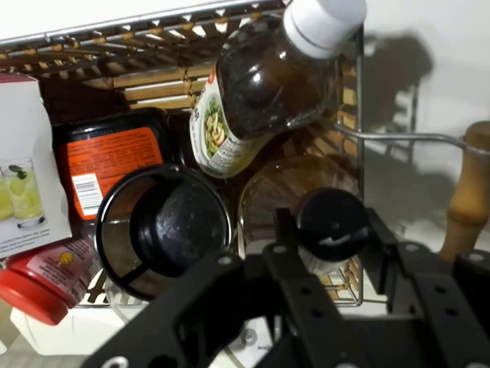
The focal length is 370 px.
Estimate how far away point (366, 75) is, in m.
0.294
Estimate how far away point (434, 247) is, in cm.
39.6
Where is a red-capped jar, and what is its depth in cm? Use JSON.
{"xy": [47, 281], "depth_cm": 29.1}
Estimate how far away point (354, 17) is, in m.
0.149
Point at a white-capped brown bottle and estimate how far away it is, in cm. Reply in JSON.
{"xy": [276, 76], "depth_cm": 17.2}
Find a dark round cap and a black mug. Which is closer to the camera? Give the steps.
Dark round cap: pixel (335, 224), depth ≈ 15.3 cm
Black mug: pixel (164, 230), depth ≈ 25.4 cm
Comparison: 15.3 < 25.4
Answer: dark round cap
